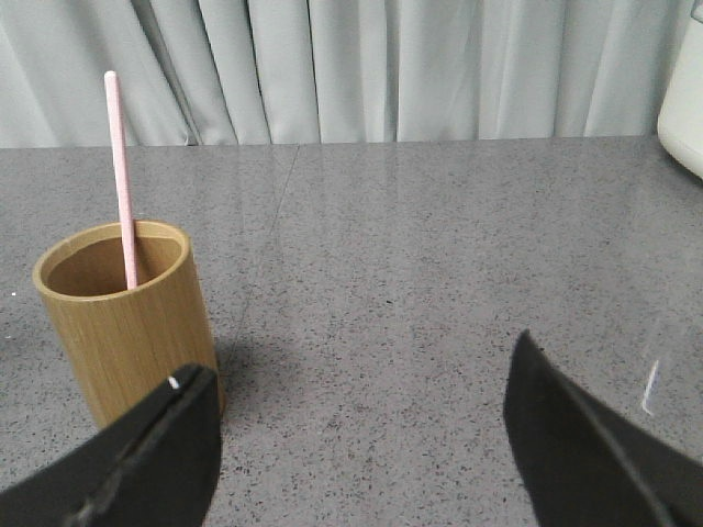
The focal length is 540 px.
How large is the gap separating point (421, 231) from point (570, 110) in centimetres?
33.3

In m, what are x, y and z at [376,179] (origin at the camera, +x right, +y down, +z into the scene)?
(0.035, -0.088, 0.665)

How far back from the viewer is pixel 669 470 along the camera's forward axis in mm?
71

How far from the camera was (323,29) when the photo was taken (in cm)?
68.4

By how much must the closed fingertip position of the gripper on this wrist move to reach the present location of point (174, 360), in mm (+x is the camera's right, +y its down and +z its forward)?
(-101, 30, 191)

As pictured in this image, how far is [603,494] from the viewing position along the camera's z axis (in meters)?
0.07

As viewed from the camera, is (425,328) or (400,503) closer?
(400,503)

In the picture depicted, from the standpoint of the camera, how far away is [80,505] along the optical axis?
0.217 ft

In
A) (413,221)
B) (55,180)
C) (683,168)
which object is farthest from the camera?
(55,180)

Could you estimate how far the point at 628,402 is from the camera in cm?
36.5

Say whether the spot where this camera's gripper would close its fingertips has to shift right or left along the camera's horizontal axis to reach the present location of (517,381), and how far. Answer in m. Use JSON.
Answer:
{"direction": "right", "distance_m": 0.030}

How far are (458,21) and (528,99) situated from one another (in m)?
0.14

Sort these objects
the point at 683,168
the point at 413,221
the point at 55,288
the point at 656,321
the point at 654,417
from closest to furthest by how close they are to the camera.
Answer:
1. the point at 55,288
2. the point at 654,417
3. the point at 656,321
4. the point at 413,221
5. the point at 683,168

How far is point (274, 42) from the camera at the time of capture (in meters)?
0.70

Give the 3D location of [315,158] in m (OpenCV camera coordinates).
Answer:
(-0.043, -0.124, 0.726)

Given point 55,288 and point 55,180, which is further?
point 55,180

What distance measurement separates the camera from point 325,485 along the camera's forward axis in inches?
12.67

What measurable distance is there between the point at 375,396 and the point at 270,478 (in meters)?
0.09

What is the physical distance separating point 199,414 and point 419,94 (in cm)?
68.2

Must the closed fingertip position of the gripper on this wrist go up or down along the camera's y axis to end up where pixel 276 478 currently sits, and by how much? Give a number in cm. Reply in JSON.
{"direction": "down", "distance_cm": 10.5}

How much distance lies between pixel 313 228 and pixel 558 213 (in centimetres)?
26.1

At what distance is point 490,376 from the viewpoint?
389mm

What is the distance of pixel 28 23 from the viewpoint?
697 millimetres

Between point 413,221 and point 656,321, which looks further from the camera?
point 413,221

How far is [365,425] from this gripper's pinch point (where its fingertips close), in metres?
0.26

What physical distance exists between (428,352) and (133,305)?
22.2cm

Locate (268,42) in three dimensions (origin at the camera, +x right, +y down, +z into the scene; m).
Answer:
(-0.102, -0.268, 0.698)
